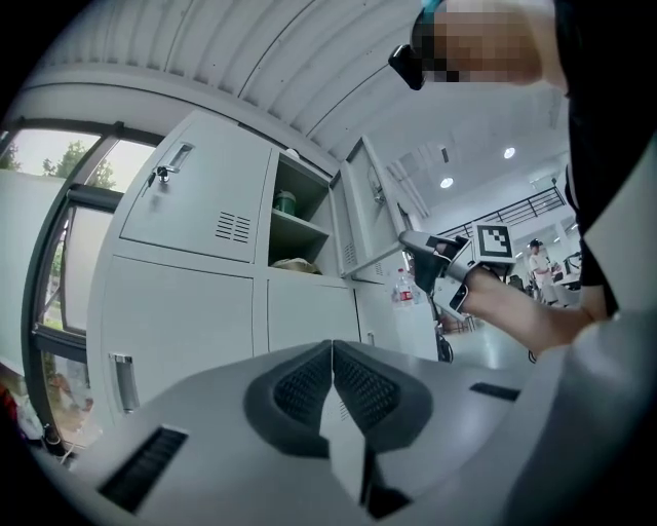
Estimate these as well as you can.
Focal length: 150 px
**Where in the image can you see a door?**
<359, 205>

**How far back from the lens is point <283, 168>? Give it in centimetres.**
about 51.2cm

